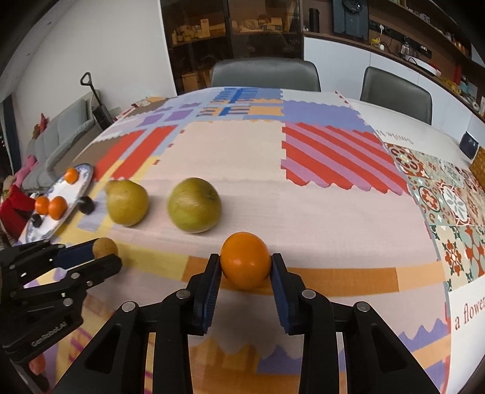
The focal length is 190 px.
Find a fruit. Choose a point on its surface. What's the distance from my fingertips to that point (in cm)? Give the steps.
Where the fingertips would meet: at (247, 260), depth ~ 12.9 cm
Fruit: at (194, 201), depth ~ 14.2 cm
Forward = object depth - fingertip depth = 14.2 - 12.9 = 1.3 cm
Right of the fingertips ~ -4.1 cm
Down from the fingertips ~ -4.2 cm
Straight-line distance = sqrt(forward**2 + right**2 + down**2) = sqrt(1.3**2 + (-4.1)**2 + (-4.2)**2) = 6.0 cm
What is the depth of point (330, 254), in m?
0.148
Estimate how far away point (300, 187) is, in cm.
20.3
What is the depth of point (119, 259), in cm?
12.9
